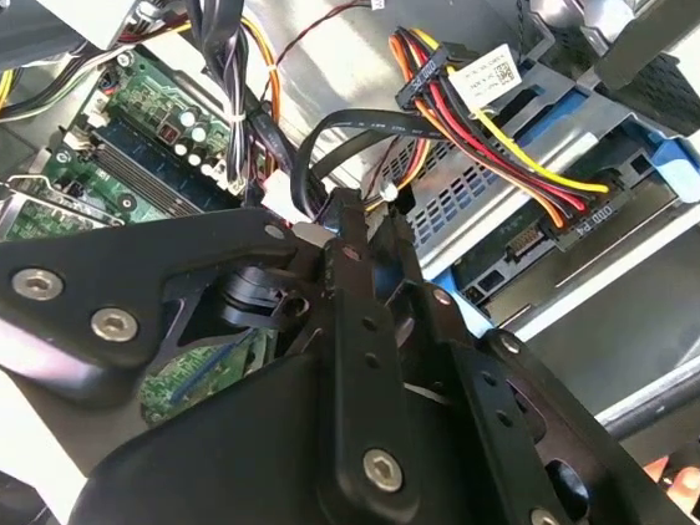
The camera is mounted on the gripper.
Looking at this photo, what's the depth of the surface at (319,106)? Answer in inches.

11.1

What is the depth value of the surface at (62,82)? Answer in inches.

10.0

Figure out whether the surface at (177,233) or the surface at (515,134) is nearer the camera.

surface at (177,233)

